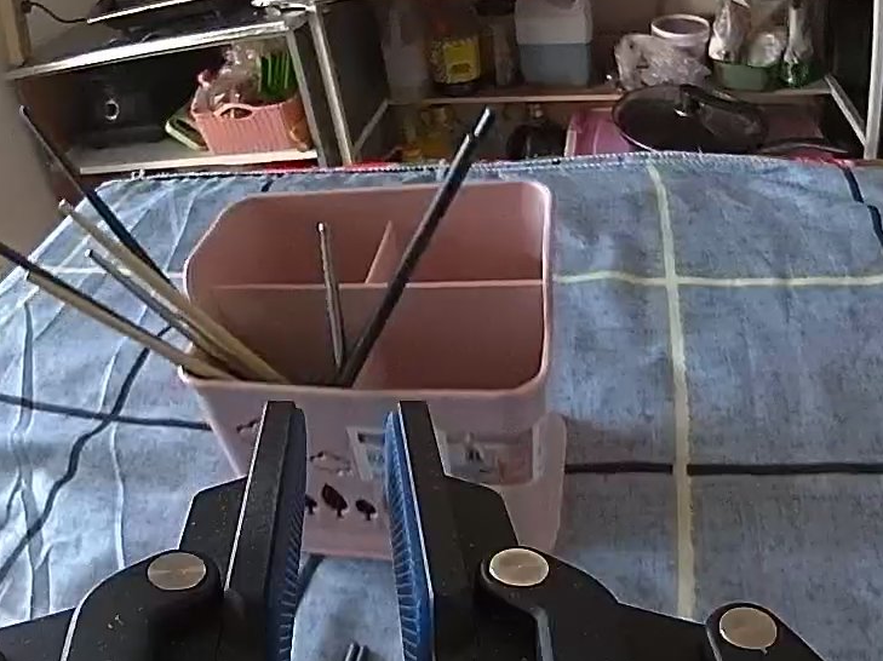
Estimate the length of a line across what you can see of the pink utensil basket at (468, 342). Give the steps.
Physical size ≈ 16.9 cm
Opposite edges: (362, 189), (383, 555)
Size in the image = √((383 − 362)² + (555 − 189)²) = 367 px
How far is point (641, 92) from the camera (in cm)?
135.9
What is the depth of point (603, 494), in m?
0.323
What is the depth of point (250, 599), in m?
0.076
